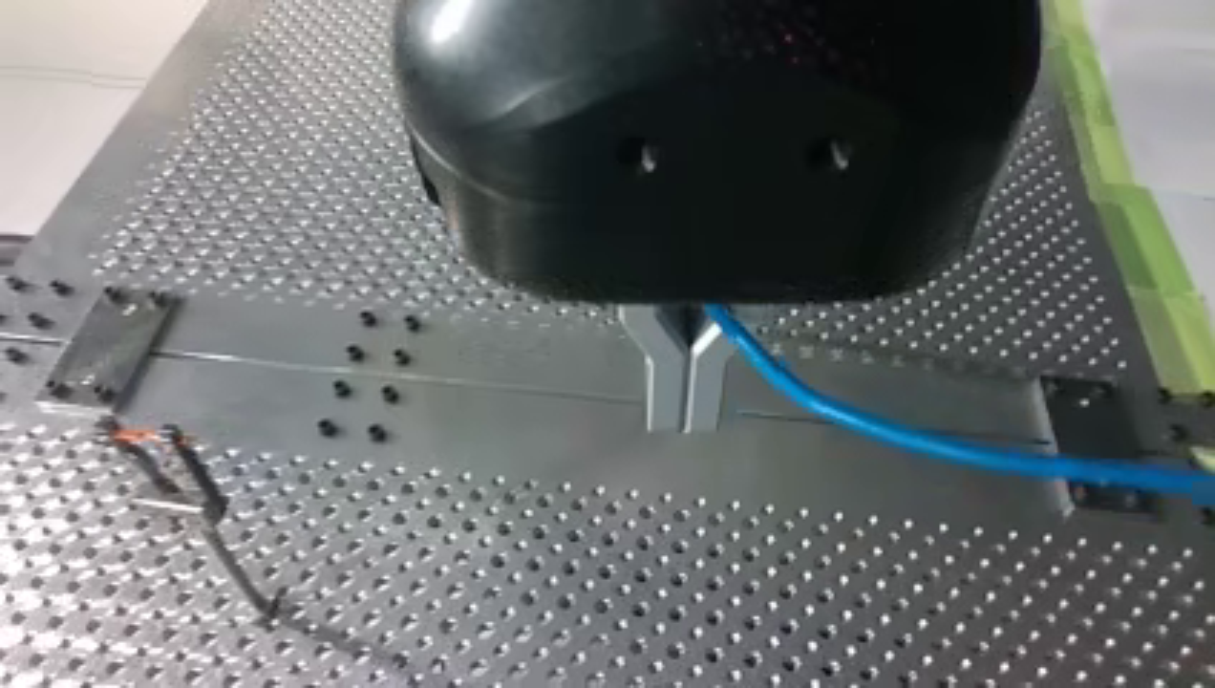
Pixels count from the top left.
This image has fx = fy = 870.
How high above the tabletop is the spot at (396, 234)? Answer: Relative to the tabletop, the height of the spot at (396, 234) is 0 millimetres.
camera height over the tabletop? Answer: The camera is 447 millimetres above the tabletop.
